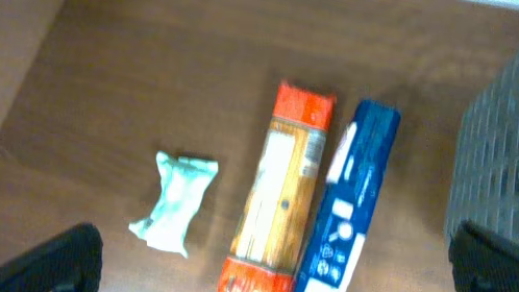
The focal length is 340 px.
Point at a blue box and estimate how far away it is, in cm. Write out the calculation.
Pixel: (354, 177)
Endpoints: (322, 201), (371, 216)
Size in pixels = sqrt((371 - 322)^2 + (216 - 201)^2) = 51 px
Real size: about 5.8 cm
Distance from the camera = focal length * real size / size in pixels = 340 * 5.8 / 51 = 38.7 cm
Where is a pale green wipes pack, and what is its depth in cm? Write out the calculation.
Pixel: (188, 173)
Endpoints: (156, 247), (187, 158)
Size in pixels = sqrt((187 - 156)^2 + (247 - 158)^2) = 94 px
Real size: about 11.9 cm
Distance from the camera = focal length * real size / size in pixels = 340 * 11.9 / 94 = 43.0 cm
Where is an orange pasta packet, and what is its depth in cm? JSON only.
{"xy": [254, 286], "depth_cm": 39.4}
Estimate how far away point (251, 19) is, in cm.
54.4
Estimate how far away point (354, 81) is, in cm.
50.2
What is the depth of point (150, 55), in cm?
53.5
